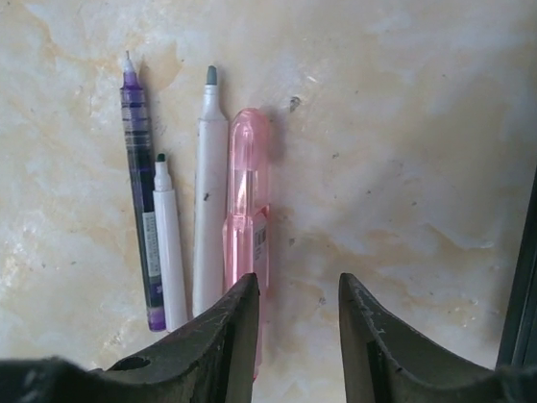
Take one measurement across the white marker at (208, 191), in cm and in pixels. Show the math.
Real span ~ 1.2 cm
Edges: (195, 191), (226, 191)
Span in pixels = 226 - 195 = 31 px
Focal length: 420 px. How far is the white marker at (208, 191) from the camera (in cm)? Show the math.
Depth = focal length * real span / span in pixels = 420 * 1.2 / 31 = 16.3 cm
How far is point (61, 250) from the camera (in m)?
0.205
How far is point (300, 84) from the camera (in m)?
0.159
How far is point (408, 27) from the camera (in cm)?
14.6
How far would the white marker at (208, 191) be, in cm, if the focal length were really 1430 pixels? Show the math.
Depth = focal length * real span / span in pixels = 1430 * 1.2 / 31 = 55.4 cm
